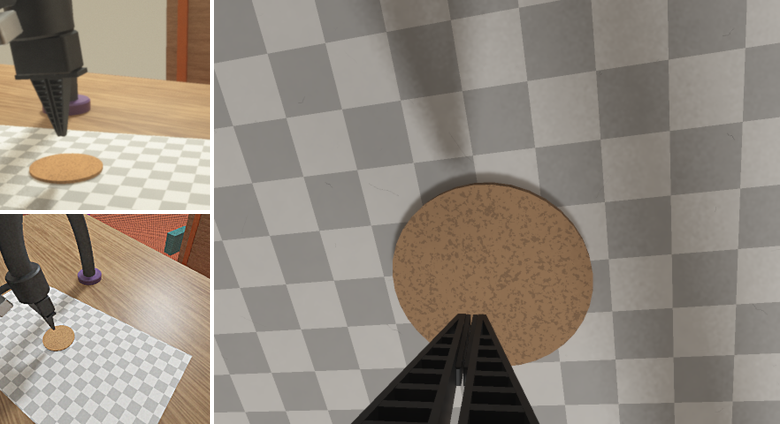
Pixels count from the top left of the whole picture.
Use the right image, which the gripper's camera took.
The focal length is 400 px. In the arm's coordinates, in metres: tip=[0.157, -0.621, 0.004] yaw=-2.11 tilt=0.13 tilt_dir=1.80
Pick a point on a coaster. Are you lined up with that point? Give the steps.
Coaster: pixel (495, 267)
Going straight down, the gripper lands at: (488, 268)
Error right in the picture ≈ 0.003 m
Error up in the picture ≈ 0.001 m
Picture right, in the arm's axes = (cos(yaw), sin(yaw)) = (cos(-2.11), sin(-2.11)) = (-0.513, -0.858)
Picture up, in the arm's axes = (-sin(yaw), cos(yaw)) = (0.858, -0.513)
Move = error right · picture right + error up · picture up = 0.003 · (-0.513, -0.858) + 0.001 · (0.858, -0.513) = (-0.001, -0.003) m
Goal = tip + move = (0.157, -0.621) + (-0.001, -0.003) = (0.156, -0.624) m
Distance to move = √((-0.001)² + (-0.003)²) = 0.003 m
Lined up (within 0.02 m)? 0.003 < 0.02, so yes
